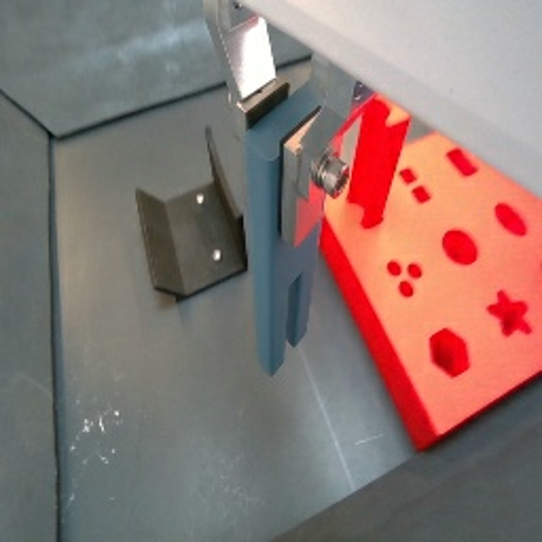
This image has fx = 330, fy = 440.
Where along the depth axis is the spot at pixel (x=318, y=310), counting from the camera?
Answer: Roughly 37.2 cm
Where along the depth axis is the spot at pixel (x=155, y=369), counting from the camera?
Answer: Roughly 35.0 cm
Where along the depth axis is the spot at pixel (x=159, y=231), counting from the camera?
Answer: Roughly 40.2 cm
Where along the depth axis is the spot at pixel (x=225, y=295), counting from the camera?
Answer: Roughly 38.5 cm
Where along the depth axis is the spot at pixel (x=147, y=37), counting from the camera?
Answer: Roughly 52.3 cm
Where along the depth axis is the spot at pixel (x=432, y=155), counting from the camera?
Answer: Roughly 39.9 cm
